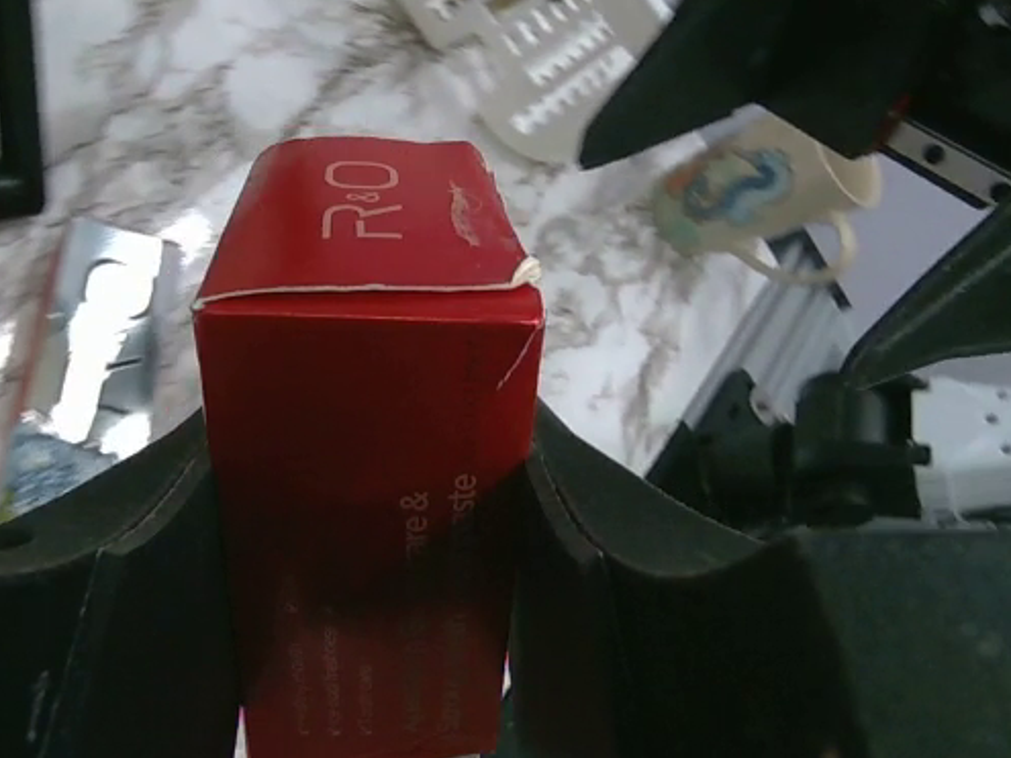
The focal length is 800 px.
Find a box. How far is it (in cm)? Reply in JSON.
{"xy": [366, 307], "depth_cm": 8.7}
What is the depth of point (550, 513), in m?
0.081
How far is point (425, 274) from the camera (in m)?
0.091
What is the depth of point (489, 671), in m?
0.113
